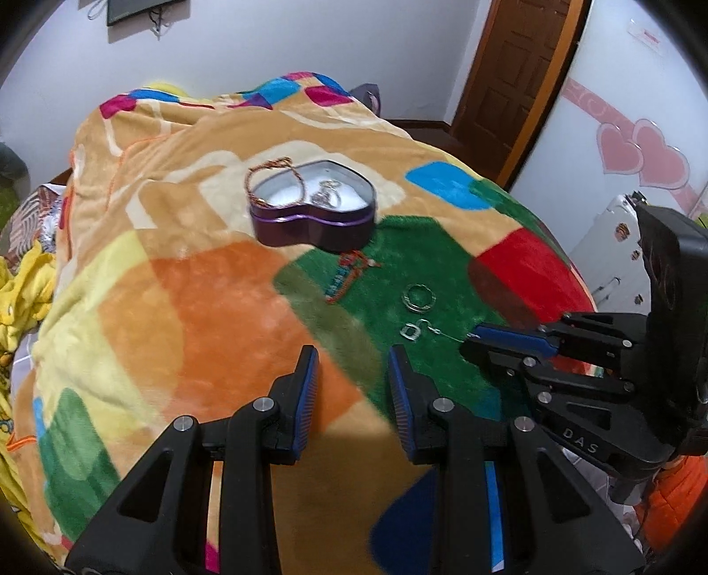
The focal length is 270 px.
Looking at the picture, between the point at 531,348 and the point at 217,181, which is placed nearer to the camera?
the point at 531,348

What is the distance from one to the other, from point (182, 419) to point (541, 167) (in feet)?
4.34

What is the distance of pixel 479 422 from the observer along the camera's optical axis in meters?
0.07

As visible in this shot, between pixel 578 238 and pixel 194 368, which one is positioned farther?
pixel 578 238

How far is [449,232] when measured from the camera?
0.723 feet

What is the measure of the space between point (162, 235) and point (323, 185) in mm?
144

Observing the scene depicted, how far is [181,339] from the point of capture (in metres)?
0.11

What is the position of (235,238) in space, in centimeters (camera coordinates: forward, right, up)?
(19.4, -9.2, 3.6)

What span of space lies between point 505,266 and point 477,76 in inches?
82.86

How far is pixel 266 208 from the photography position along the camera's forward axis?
182 millimetres

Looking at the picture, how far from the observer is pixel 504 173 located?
1054mm

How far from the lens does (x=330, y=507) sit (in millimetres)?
89

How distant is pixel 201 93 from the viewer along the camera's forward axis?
0.95 metres

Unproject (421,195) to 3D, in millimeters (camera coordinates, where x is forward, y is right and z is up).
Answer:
(266, 69, 93)

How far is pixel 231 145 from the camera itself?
270 millimetres

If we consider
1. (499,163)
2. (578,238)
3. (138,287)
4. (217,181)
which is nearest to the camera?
(138,287)

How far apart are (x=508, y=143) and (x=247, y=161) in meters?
1.90

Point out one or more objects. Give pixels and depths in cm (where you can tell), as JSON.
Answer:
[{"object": "blanket", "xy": [199, 310], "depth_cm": 12.6}, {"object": "small square earring", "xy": [410, 332], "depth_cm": 16.5}, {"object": "braided bracelet", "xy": [266, 177]}, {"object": "red beaded bracelet", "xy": [350, 277]}, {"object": "heart-decorated wall", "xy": [642, 151]}, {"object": "wooden door", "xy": [509, 67]}]
